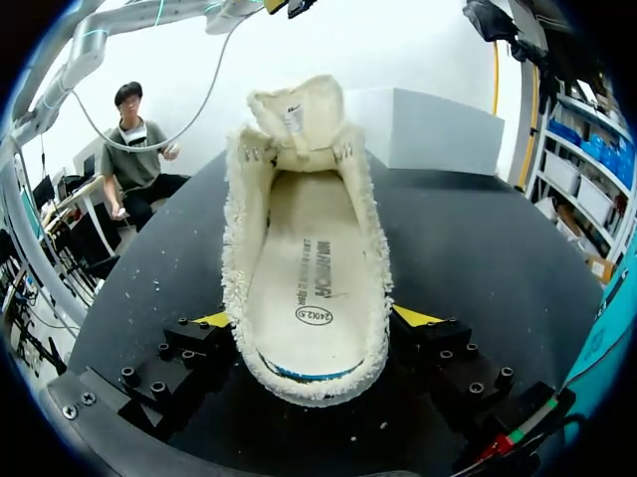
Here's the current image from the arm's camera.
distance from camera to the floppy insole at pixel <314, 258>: 13.0 centimetres.
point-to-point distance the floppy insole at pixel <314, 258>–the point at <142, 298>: 15.4 centimetres.
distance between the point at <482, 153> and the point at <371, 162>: 25.2 centimetres.
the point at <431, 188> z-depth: 27.4 centimetres.
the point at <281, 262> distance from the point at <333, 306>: 4.4 centimetres.
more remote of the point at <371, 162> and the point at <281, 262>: The point at <371, 162>.
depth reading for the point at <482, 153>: 31.6 centimetres.
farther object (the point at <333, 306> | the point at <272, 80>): The point at <272, 80>.
